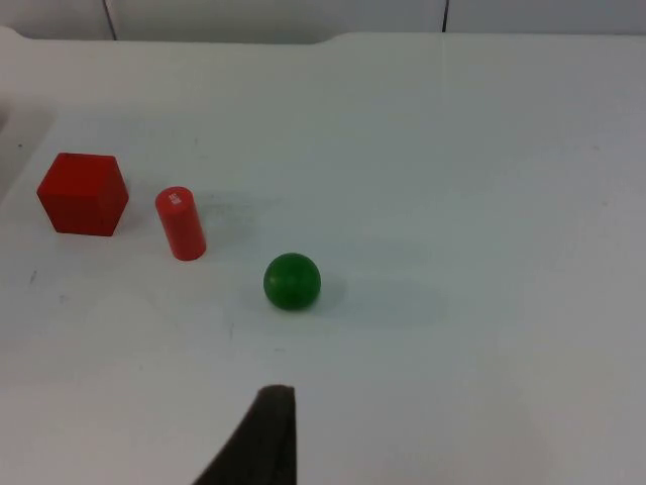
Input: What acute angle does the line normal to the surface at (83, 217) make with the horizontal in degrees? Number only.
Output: 2
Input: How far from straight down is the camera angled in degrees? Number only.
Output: 42
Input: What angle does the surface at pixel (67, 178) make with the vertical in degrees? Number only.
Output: 88
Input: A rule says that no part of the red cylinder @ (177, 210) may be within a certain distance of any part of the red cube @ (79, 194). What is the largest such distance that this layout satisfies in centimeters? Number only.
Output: 6
